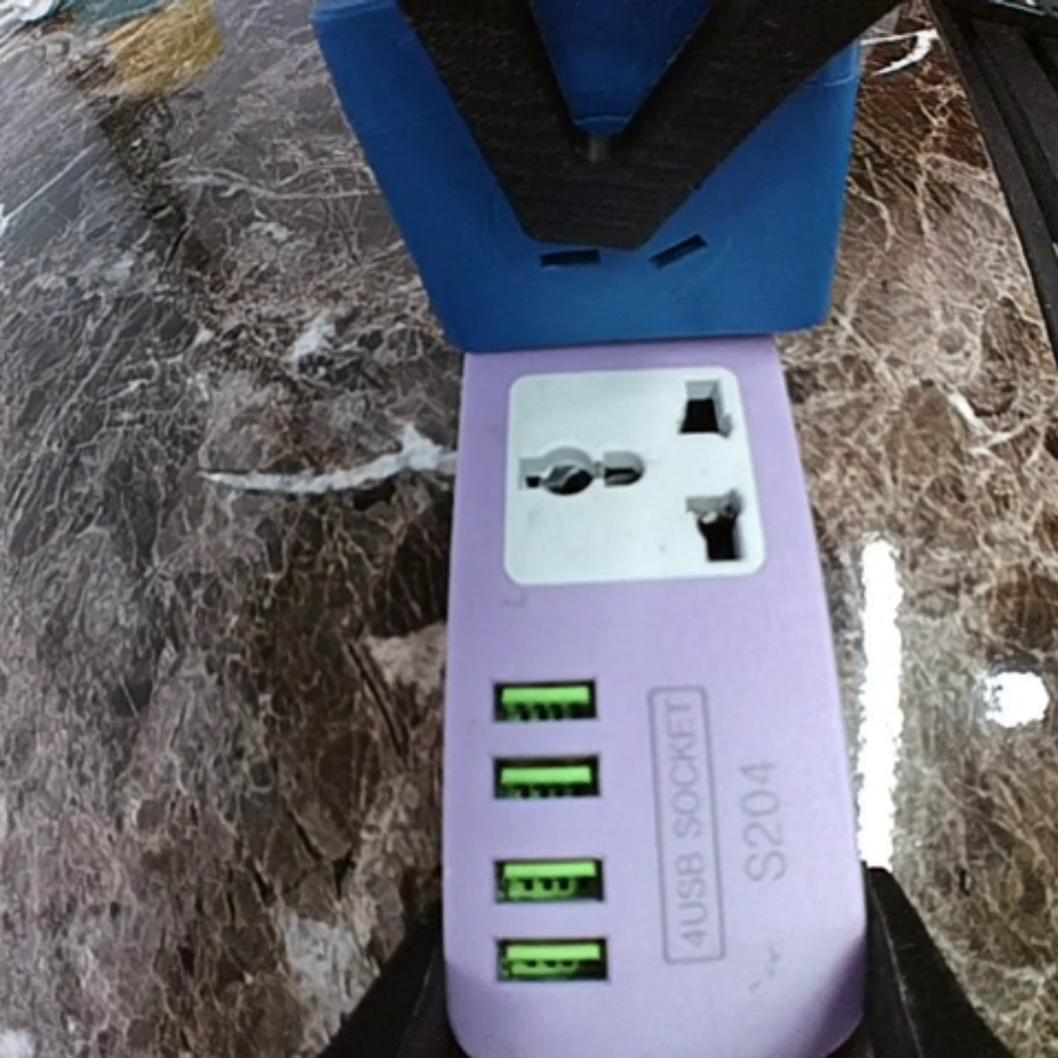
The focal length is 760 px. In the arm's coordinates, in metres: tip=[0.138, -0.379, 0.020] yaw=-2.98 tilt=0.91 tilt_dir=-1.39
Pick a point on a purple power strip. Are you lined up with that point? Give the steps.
Purple power strip: at (719, 821)
Going straight down, the gripper lands at: (619, 932)
Error right in the picture: about 0.012 m
Error up in the picture: about 0.013 m
Picture right, in the arm's axes = (cos(yaw), sin(yaw)) = (cos(-2.98), sin(-2.98)) = (-0.987, -0.161)
Picture up, in the arm's axes = (-sin(yaw), cos(yaw)) = (0.161, -0.987)
Move = error right * picture right + error up * picture up = 0.012 * (-0.987, -0.161) + 0.013 * (0.161, -0.987) = (-0.010, -0.015) m
Target = tip + move = (0.138, -0.379) + (-0.010, -0.015) = (0.128, -0.394) m
Distance to move = sqrt((-0.010)^2 + (-0.015)^2) = 0.018 m
Lined up (within 0.02 m)? 0.018 < 0.02, so yes
